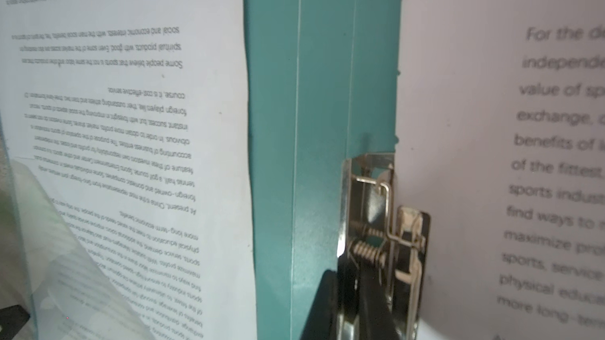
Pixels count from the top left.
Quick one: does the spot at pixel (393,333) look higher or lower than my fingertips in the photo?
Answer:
lower
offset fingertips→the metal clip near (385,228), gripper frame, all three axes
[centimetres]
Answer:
1.5 cm right / 2.2 cm up / 0.2 cm forward
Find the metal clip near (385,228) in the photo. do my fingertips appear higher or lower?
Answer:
lower
